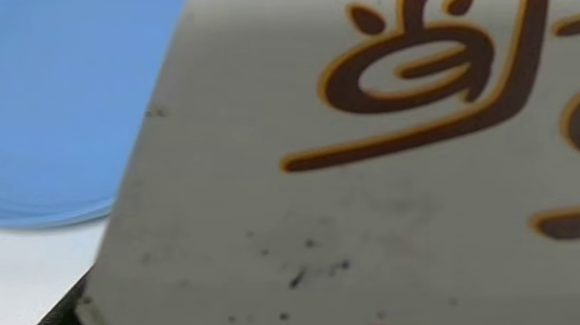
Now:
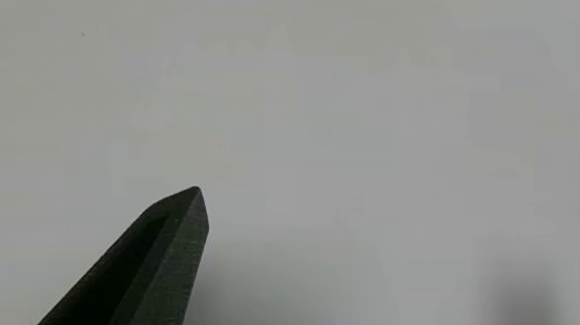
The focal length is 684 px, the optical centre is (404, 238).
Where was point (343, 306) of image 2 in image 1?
out of view
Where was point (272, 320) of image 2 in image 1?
out of view
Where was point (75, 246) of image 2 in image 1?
out of view
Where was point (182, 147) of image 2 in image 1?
out of view
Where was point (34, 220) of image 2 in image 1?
out of view
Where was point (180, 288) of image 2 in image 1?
on the gripper
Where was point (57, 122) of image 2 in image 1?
out of view
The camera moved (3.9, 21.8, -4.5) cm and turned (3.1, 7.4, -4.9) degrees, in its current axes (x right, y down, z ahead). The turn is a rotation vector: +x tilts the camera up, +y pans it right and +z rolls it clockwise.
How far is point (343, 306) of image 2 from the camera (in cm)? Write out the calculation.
In image 1: out of view, so can't triangulate
Depth by eye ≈ 19.9 cm
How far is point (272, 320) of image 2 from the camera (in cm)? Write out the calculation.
In image 1: out of view, so can't triangulate
Depth by eye ≈ 19.5 cm
